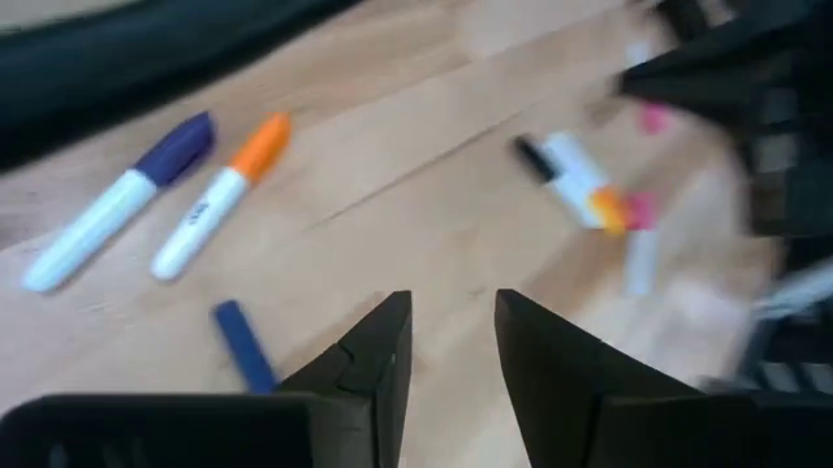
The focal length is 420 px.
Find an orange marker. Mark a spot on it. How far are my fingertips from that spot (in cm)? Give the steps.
Where the fingertips would meet: pixel (458, 311), depth ≈ 11.0 cm
Orange marker: pixel (262, 150), depth ≈ 18.3 cm
Ahead = object depth − fingertip depth = 18.3 − 11.0 = 7.3 cm
Right of the fingertips ≈ -7.9 cm
Down from the fingertips ≈ -5.7 cm
Total distance = √(ahead² + right² + down²) = √(7.3² + (-7.9)² + (-5.7)²) = 12.2 cm
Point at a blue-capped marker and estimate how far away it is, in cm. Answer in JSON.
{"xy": [177, 154], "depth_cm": 16.6}
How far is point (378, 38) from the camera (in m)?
0.243
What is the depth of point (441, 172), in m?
0.244
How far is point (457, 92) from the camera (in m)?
0.265
